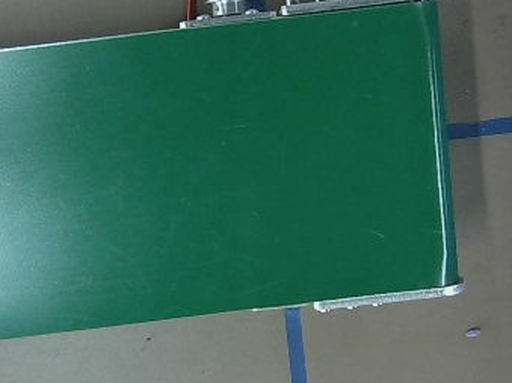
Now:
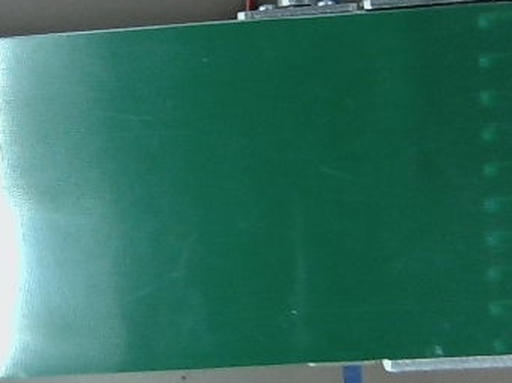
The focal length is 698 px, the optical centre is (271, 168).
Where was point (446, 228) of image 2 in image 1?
[358, 191]
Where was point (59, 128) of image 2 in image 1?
[34, 125]
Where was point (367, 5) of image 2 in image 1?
[284, 12]
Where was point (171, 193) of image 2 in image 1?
[131, 175]
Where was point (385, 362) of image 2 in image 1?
[316, 303]
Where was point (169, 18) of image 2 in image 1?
[122, 29]
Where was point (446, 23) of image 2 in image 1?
[348, 25]
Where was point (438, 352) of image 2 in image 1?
[358, 291]
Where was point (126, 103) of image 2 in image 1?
[89, 101]
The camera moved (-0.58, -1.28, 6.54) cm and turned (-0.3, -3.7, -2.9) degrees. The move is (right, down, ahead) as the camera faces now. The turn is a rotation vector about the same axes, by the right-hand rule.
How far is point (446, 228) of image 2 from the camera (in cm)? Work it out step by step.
Match in image 1: (358, 191)
Lens distortion: small
With the camera's turn undone = (358, 191) rotated by (0.3, 3.7, 2.9) degrees = (403, 193)
Shift in x = 403 - 446 = -43 px
Pixels from centre = 403 - 271 = 132 px
Depth = (focal length * move right - pixels from centre * move ahead) / shift = (698 * (-0.58) - 132 * 6.54) / (-43) = (-404.84 - 863.28) / (-43) = -1268.12 / (-43) = 29.5 cm
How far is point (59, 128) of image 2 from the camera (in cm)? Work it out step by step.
Match in image 1: (34, 125)
Lens distortion: small
With the camera's turn undone = (34, 125) rotated by (0.3, 3.7, 2.9) degrees = (86, 112)
Shift in x = 86 - 59 = 27 px
Pixels from centre = 86 - 271 = -185 px
Depth = (focal length * move right - pixels from centre * move ahead) / shift = (698 * (-0.58) - (-185) * 6.54) / 27 = (-404.84 - (-1209.9)) / 27 = 805.06 / 27 = 29.8 cm
